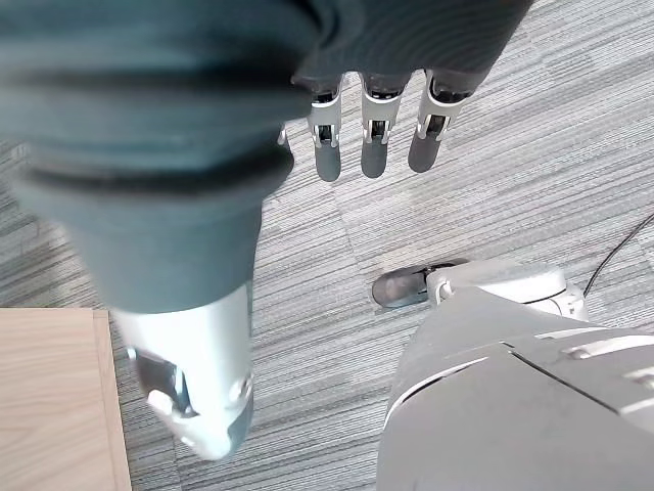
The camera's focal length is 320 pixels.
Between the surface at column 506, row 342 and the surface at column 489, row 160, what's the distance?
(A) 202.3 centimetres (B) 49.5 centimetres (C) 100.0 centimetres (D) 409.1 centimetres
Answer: B
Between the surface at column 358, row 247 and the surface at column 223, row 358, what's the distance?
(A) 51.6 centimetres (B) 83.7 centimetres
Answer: A
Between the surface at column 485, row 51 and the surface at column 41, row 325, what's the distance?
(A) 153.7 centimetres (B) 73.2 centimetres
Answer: B
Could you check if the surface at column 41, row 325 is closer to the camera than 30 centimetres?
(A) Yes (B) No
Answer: B
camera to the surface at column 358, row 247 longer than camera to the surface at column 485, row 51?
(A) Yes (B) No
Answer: A
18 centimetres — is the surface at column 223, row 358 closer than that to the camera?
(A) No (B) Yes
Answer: B
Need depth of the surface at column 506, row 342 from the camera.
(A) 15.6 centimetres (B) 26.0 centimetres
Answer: A
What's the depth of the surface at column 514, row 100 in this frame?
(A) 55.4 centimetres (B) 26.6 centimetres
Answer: A
